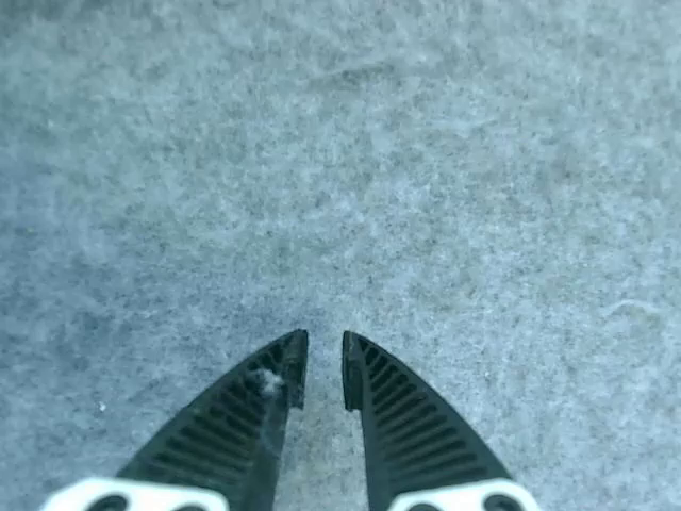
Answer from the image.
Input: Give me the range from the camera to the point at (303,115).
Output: Roughly 6.5 inches
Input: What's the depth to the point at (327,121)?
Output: Roughly 6.6 inches
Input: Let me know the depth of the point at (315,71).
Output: Roughly 6.7 inches
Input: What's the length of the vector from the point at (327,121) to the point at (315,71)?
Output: Roughly 0.7 inches
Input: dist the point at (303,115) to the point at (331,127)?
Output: Roughly 0.4 inches
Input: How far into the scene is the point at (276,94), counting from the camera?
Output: Roughly 6.5 inches
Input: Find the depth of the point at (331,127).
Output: Roughly 6.6 inches
